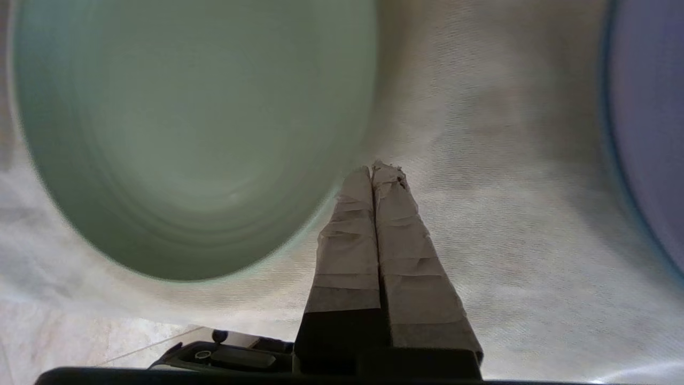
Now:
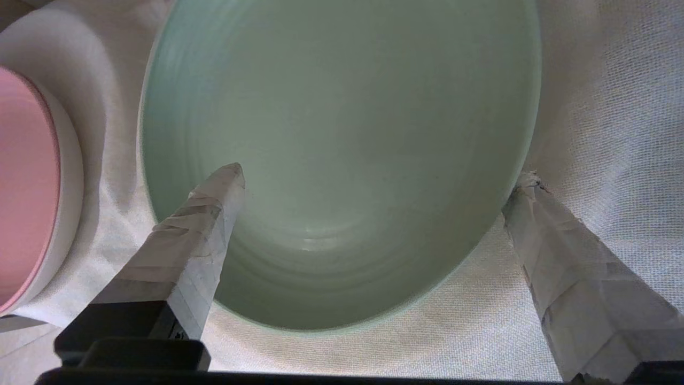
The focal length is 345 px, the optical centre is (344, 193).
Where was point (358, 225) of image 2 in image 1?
[235, 179]
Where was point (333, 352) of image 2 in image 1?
[217, 293]
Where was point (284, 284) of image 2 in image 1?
[172, 235]
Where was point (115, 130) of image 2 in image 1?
out of view
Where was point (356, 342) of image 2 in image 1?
[236, 283]
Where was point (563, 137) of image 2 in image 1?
[396, 103]
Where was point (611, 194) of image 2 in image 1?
[427, 154]
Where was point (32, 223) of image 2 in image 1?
out of view
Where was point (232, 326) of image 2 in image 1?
[127, 275]
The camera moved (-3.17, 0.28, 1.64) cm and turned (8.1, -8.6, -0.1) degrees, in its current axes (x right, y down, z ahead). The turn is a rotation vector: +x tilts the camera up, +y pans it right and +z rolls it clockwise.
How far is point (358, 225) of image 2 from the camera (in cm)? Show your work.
Same point in image 1: (235, 179)
Lens distortion: small
With the camera's turn undone = (235, 179) rotated by (-8.1, 8.6, 0.1) degrees = (289, 227)
Disparity in x = 289 − 358 = -69 px
Pixels from centre = 289 − 344 = -55 px
Depth = (focal length × move right − pixels from centre × move ahead) ÷ disparity = (345 × (-3.17) − (-55) × 1.64) ÷ (-69) = (-1093.65 − (-90.2)) ÷ (-69) = -1003.45 ÷ (-69) = 14.5 cm
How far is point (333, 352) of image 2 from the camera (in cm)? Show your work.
Same point in image 1: (217, 293)
Lens distortion: small
With the camera's turn undone = (217, 293) rotated by (-8.1, 8.6, 0.1) degrees = (268, 343)
Disparity in x = 268 − 333 = -65 px
Pixels from centre = 268 − 344 = -76 px
Depth = (focal length × move right − pixels from centre × move ahead) ÷ disparity = (345 × (-3.17) − (-76) × 1.64) ÷ (-65) = (-1093.65 − (-124.64)) ÷ (-65) = -969.01 ÷ (-65) = 14.9 cm
